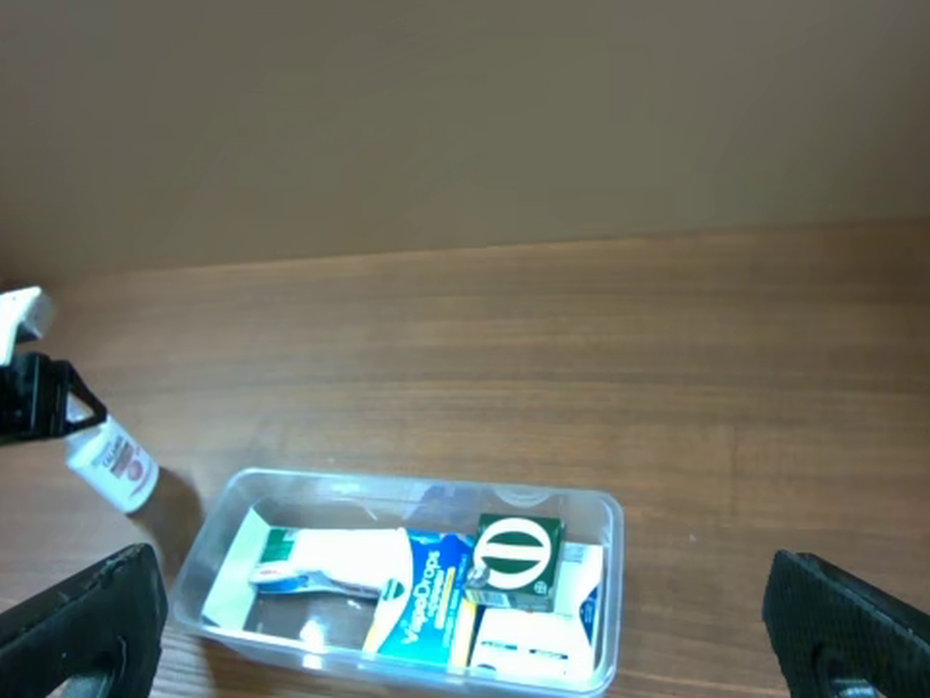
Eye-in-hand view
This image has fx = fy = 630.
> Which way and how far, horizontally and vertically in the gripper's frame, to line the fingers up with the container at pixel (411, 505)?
5.7 centimetres to the left, 25.2 centimetres down.
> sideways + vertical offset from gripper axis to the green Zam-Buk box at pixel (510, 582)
1.9 centimetres to the right, 25.7 centimetres down.
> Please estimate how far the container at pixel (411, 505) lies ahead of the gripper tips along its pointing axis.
33.2 centimetres.
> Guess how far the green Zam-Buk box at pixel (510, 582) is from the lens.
43.4 centimetres.
